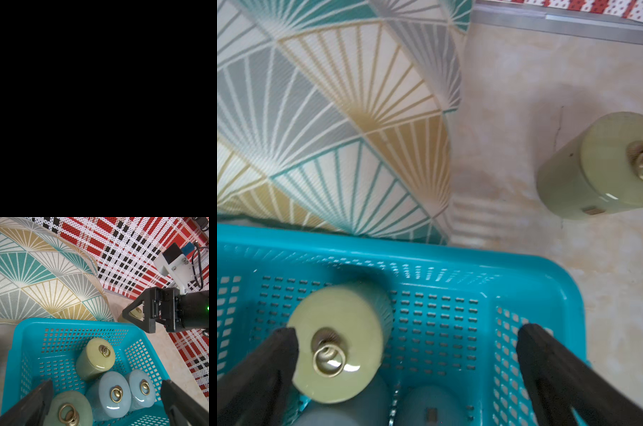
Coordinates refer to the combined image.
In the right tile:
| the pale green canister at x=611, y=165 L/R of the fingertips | Right. |
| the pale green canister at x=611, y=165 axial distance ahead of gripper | 13.4 centimetres. |
